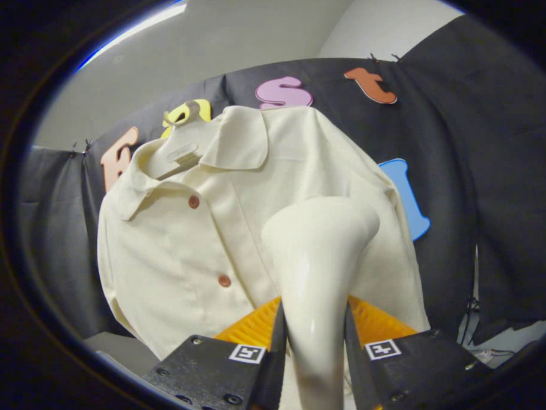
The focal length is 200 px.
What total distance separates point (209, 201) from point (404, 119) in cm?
78.4

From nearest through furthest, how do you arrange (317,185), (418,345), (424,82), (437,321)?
(418,345)
(317,185)
(437,321)
(424,82)

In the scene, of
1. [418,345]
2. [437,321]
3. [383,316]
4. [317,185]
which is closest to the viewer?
[418,345]

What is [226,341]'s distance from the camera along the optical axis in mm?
70

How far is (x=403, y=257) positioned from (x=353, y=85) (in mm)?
795

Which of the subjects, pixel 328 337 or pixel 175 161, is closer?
pixel 328 337

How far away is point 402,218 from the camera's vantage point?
0.614 feet

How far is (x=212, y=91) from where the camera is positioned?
620mm

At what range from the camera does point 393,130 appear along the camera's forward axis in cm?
57.0

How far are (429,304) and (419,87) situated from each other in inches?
43.53

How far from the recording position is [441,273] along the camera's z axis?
44.1 cm

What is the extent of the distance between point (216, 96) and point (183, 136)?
0.528 meters

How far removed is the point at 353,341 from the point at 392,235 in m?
0.142

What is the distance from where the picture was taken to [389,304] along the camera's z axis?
0.487ft

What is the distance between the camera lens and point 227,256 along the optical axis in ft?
0.576

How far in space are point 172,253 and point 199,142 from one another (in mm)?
150

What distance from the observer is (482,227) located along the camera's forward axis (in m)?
0.429

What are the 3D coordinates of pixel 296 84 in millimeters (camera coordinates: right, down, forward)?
(60, -536, 629)

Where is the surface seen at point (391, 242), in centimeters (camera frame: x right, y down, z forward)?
(11.9, 4.4, 17.1)

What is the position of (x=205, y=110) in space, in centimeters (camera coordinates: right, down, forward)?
(-24.6, -36.1, 57.2)

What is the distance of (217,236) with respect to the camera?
0.180 metres

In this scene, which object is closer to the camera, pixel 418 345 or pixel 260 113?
pixel 418 345

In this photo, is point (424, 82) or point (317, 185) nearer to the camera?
point (317, 185)
